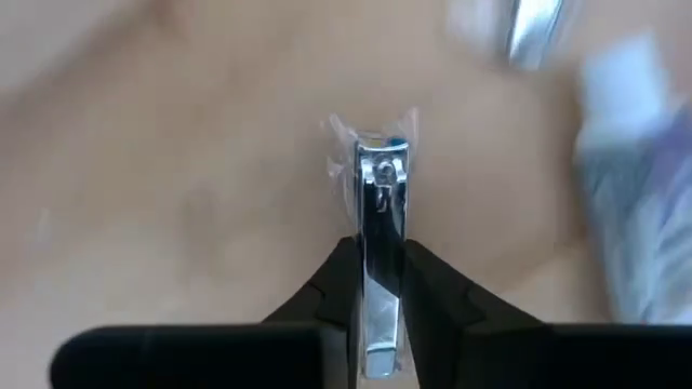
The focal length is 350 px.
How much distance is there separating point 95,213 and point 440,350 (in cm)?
11.3

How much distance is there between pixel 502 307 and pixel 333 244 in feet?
0.209

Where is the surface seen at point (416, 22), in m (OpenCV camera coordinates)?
(0.021, -0.054, 0.107)

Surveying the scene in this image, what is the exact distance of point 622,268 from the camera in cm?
11.6

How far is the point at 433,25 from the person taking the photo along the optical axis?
4.24 inches

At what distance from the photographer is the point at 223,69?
10.7cm

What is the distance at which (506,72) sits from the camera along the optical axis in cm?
11.1

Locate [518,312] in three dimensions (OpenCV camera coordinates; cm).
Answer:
(3.1, 2.1, 6.3)

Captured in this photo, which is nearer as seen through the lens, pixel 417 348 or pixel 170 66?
pixel 417 348

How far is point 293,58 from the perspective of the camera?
0.108 metres

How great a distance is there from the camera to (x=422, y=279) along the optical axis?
0.255 ft

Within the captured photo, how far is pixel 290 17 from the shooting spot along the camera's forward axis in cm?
10.6

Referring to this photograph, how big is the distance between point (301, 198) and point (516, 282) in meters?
0.081

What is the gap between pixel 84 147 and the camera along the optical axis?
0.110 metres

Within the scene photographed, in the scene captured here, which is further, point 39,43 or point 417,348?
point 39,43

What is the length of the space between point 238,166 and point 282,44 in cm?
4.0
